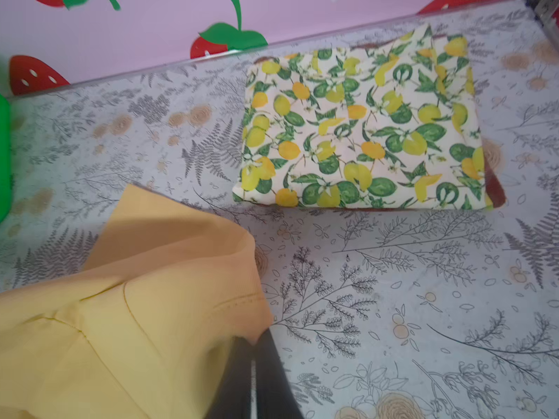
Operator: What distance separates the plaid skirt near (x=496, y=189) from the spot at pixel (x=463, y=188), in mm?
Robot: 45
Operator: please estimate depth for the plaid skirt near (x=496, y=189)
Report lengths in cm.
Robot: 24.7
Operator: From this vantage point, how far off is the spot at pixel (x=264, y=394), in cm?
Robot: 6.4
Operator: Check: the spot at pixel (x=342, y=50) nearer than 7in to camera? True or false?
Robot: False
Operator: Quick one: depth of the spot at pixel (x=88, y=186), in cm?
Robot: 33.9
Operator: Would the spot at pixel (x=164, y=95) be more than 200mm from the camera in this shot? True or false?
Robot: True
